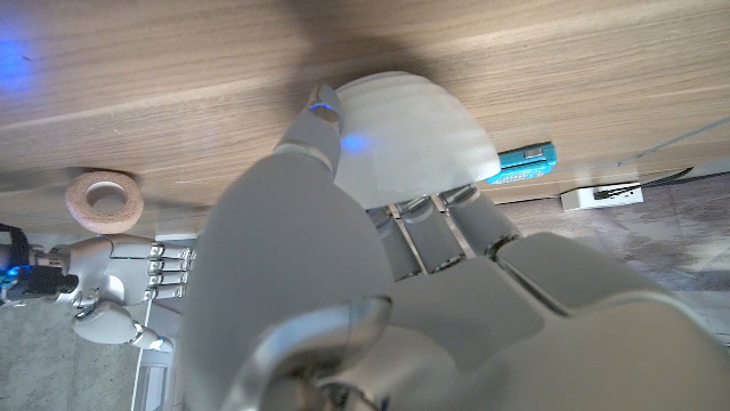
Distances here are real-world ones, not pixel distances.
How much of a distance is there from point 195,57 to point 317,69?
0.067 metres

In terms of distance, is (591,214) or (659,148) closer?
(659,148)

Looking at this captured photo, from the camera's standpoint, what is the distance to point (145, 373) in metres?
0.708

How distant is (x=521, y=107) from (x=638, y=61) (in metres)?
0.071

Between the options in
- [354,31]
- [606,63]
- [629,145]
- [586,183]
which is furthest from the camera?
[586,183]

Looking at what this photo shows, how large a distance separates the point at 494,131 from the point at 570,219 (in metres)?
0.593

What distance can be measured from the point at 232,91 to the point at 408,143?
0.132 metres

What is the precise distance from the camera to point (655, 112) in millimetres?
255

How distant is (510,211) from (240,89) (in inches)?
28.93

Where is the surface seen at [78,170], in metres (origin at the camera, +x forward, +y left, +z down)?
(0.275, 0.313, -0.047)

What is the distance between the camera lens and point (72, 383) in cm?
66.1

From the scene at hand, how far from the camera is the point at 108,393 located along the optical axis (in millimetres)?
738

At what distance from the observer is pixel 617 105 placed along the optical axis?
0.767ft

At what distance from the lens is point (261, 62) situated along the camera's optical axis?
0.485 feet

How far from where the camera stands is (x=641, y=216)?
25.52 inches

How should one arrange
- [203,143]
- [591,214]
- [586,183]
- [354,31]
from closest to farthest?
[354,31] → [203,143] → [586,183] → [591,214]

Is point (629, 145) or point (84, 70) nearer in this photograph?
point (84, 70)

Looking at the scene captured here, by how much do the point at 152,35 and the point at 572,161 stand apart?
51.2cm

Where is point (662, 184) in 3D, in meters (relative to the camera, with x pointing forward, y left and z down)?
(0.626, -0.733, -0.077)

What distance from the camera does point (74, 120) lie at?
0.615ft

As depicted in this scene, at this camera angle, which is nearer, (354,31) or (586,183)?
(354,31)

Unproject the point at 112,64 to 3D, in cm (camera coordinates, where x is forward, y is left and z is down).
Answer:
(14.1, 14.1, -7.8)

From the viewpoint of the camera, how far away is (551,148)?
1.002 ft
